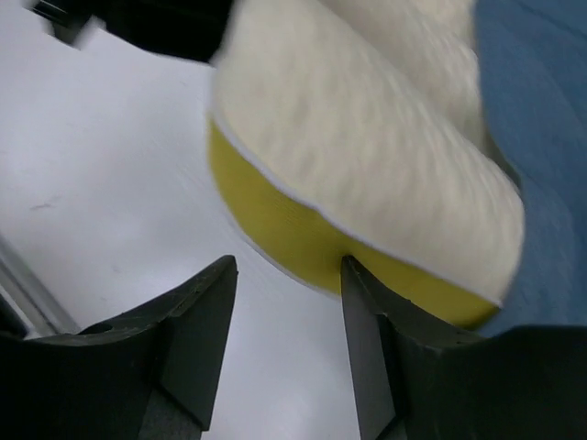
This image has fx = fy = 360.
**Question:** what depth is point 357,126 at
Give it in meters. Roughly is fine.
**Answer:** ~0.12 meters.

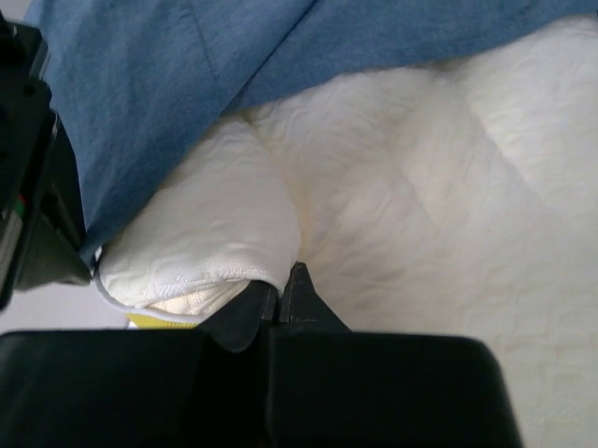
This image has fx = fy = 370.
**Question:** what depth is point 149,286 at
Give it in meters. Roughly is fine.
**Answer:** ~0.15 meters.

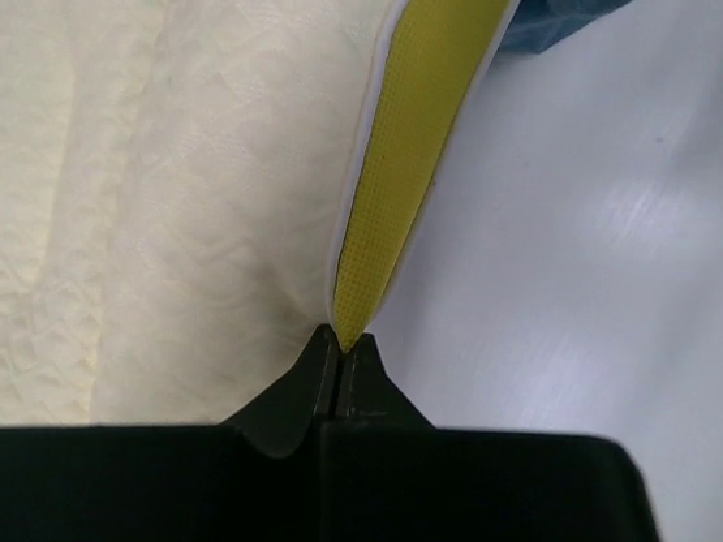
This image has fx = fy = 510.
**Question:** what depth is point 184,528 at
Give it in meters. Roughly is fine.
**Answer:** ~0.03 meters.

